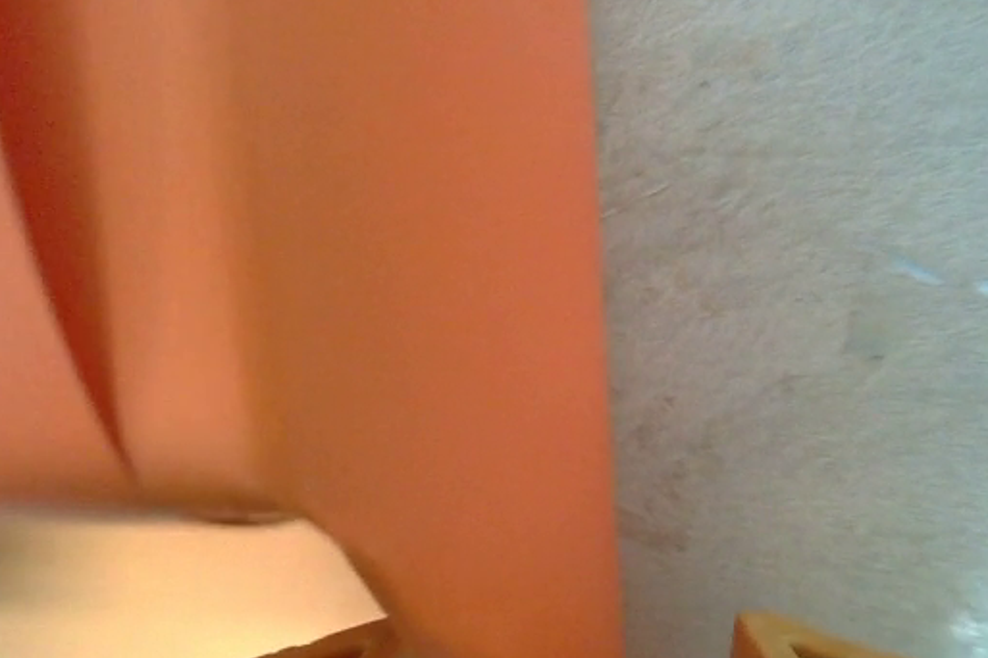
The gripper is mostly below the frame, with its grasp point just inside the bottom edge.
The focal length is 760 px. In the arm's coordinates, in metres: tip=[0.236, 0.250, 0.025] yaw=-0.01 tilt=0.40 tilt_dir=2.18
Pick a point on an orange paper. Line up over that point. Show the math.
Orange paper: at (291, 247)
Going straight down, the gripper lands at: (595, 623)
Gap right in the picture ≈ -0.038 m
Gap up in the picture ≈ 0.050 m
Picture right, in the arm's axes = (cos(yaw), sin(yaw)) = (cos(-0.01), sin(-0.01)) = (1.000, -0.010)
Picture up, in the arm's axes = (-sin(yaw), cos(yaw)) = (0.010, 1.000)
Move = gap right * picture right + gap up * picture up = -0.038 * (1.000, -0.010) + 0.050 * (0.010, 1.000) = (-0.037, 0.050) m
Target = tip + move = (0.236, 0.250) + (-0.037, 0.050) = (0.199, 0.300) m
Distance to move = sqrt((-0.037)^2 + 0.050^2) = 0.062 m
Lined up to begin with (within 0.02 m)? 0.062 >= 0.02, so no
